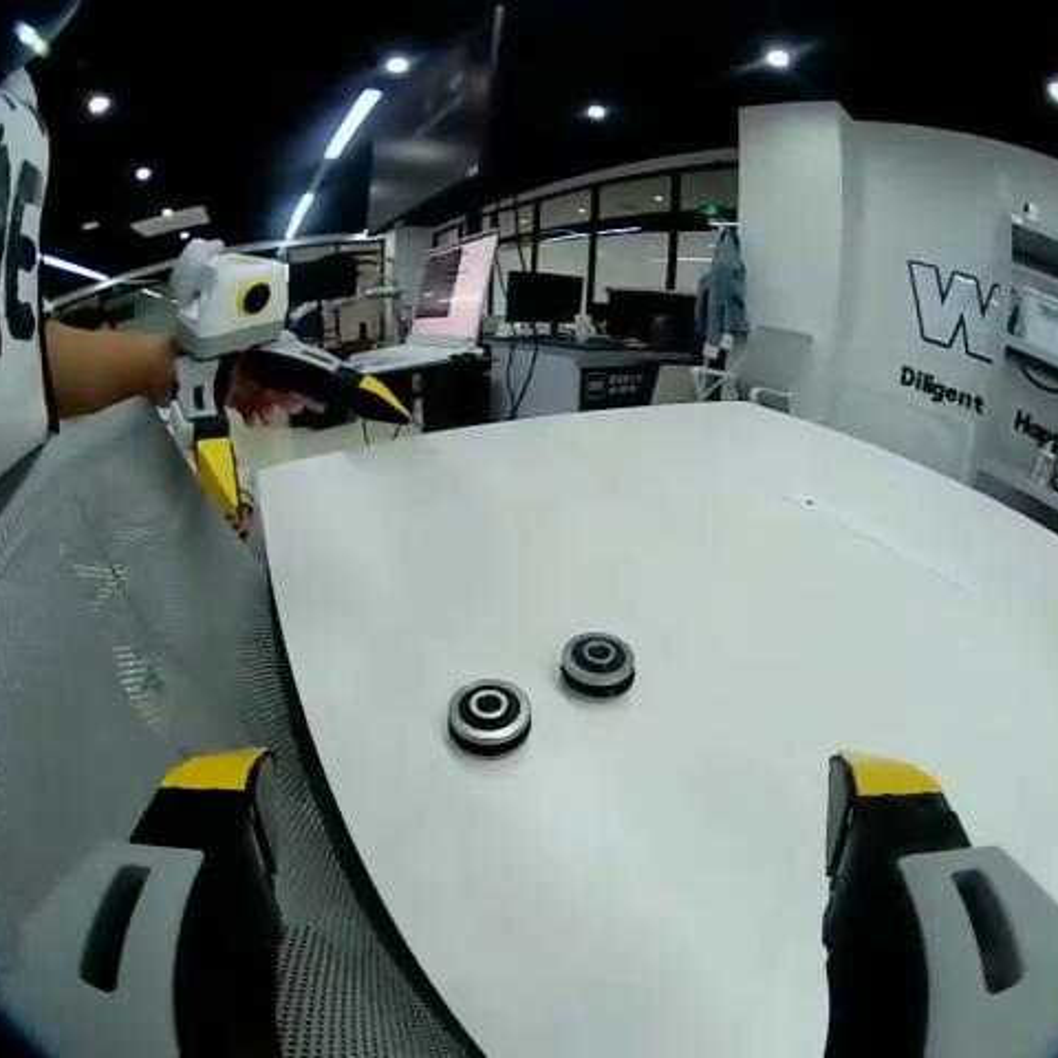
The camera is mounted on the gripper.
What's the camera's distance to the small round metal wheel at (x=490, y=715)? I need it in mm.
It's roughly 224 mm from the lens.
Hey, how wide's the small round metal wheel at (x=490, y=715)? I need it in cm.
Somewhere near 4.0 cm.
